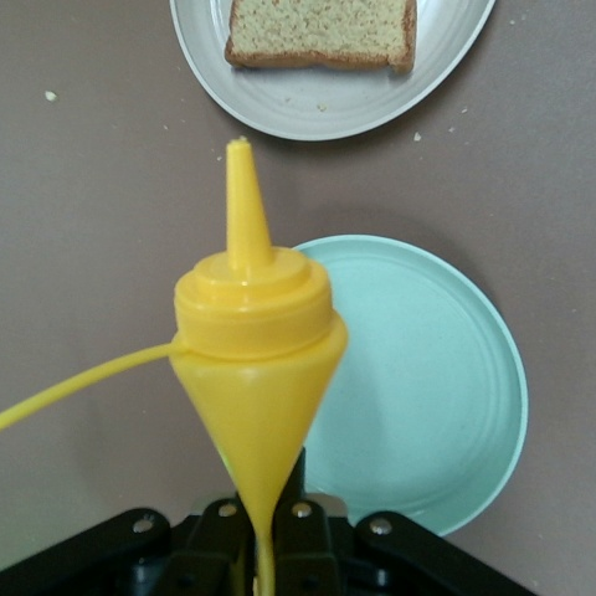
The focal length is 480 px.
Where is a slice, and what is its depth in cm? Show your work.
Location: (276, 34)
Opposite edges: (230, 36), (415, 36)
Apparent size = 415 − 230 = 185 px
Real size ≈ 11.3 cm
Distance = focal length × real size ÷ apparent size = 480 × 11.3 ÷ 185 = 29.3 cm
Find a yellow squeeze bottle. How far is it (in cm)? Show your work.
Location: (260, 342)
Opposite edges: (187, 392), (345, 332)
Apparent size = √((345 − 187)² + (392 − 332)²) = 169 px
Real size ≈ 3.8 cm
Distance = focal length × real size ÷ apparent size = 480 × 3.8 ÷ 169 = 10.8 cm
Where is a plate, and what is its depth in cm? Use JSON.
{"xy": [303, 104], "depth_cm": 29.1}
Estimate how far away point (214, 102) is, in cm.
32.7
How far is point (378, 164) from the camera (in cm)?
29.6
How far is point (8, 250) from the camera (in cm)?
41.0
